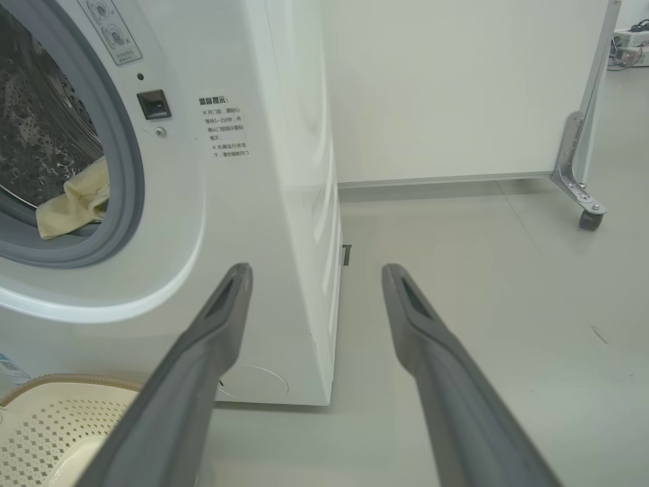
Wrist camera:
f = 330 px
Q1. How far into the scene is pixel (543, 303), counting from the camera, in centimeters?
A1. roughly 63.9 centimeters

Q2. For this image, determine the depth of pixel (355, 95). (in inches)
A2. roughly 32.7 inches

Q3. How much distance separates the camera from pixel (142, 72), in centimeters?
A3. roughly 24.6 centimeters

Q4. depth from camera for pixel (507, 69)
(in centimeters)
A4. roughly 78.3 centimeters

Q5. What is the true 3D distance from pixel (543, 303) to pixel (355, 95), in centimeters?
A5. roughly 61.0 centimeters

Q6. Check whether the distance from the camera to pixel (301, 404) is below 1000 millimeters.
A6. yes

